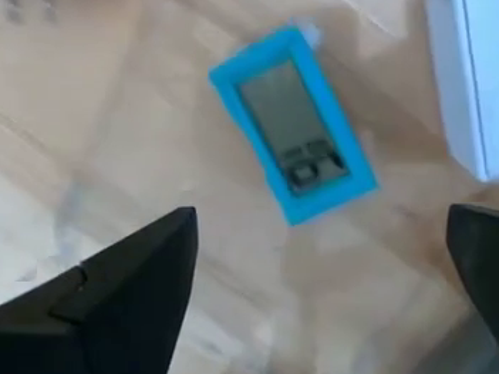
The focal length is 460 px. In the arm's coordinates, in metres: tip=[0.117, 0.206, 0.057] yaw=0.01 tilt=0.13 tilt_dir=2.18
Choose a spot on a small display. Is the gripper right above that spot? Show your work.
Small display: pixel (276, 95)
Spot straight below the gripper: (327, 163)
Offset right in the picture ~ -0.018 m
Offset up in the picture ~ 0.023 m
Picture right, in the arm's axes = (cos(yaw), sin(yaw)) = (cos(0.01), sin(0.01)) = (1.000, 0.010)
Picture up, in the arm's axes = (-sin(yaw), cos(yaw)) = (-0.010, 1.000)
Move = offset right * picture right + offset up * picture up = -0.018 * (1.000, 0.010) + 0.023 * (-0.010, 1.000) = (-0.018, 0.023) m
Goal = tip + move = (0.117, 0.206) + (-0.018, 0.023) = (0.099, 0.229) m
Length of the move = sqrt((-0.018)**2 + 0.023**2) = 0.029 m
Lined up (within 0.02 m)? 0.029 >= 0.02, so no
